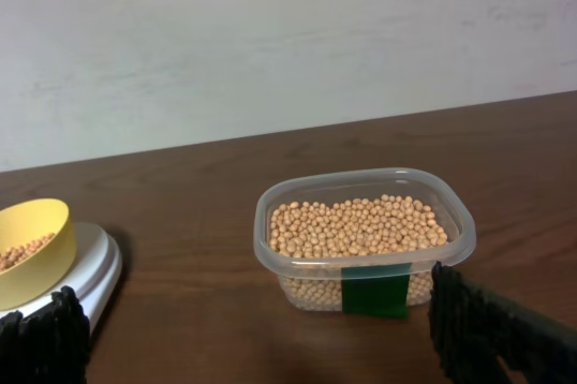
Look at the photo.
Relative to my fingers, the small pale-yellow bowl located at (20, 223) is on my left.
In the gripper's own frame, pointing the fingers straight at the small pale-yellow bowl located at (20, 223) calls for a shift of 0.243 m to the left and 0.117 m down.
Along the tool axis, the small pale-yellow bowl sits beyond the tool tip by 0.249 m.
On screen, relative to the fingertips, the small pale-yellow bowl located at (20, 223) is higher.
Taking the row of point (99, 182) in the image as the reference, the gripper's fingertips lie below it.
